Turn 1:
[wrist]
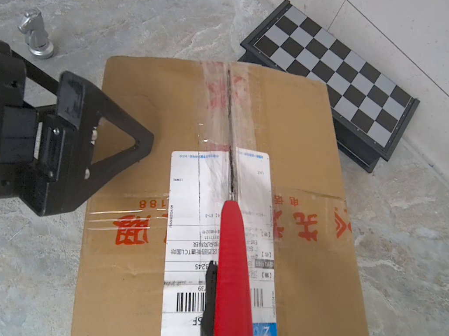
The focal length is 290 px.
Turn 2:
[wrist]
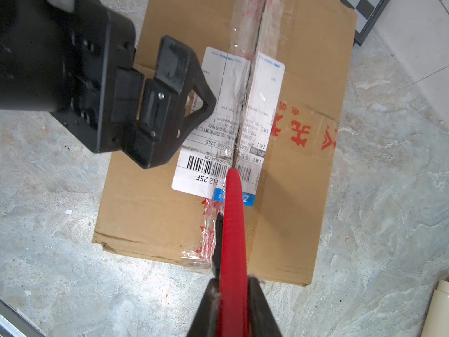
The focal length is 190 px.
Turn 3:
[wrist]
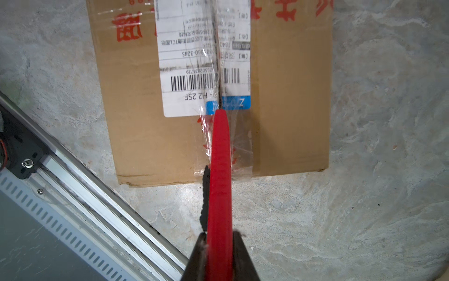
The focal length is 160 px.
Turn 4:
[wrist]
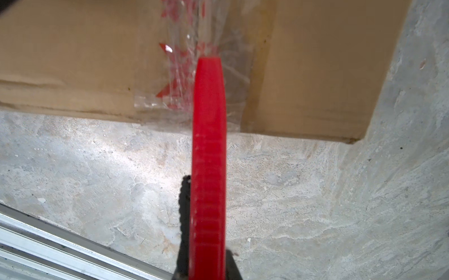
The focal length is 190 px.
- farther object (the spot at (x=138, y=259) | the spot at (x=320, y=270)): the spot at (x=320, y=270)
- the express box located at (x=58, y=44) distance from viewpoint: 7.7 cm
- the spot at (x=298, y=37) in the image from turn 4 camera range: 9.8 cm
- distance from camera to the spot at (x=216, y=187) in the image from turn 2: 16.9 cm
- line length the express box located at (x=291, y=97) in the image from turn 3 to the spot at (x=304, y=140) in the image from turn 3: 3.9 cm
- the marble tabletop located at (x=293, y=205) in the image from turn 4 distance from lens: 28.1 cm
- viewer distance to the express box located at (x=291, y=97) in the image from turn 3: 14.0 cm
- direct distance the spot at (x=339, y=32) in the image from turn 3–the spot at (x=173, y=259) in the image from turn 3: 46.6 cm
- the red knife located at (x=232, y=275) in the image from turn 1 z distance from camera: 8.9 cm
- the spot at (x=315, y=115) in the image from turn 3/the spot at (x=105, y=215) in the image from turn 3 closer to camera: the spot at (x=315, y=115) in the image from turn 3
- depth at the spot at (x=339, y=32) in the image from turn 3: 24.8 cm
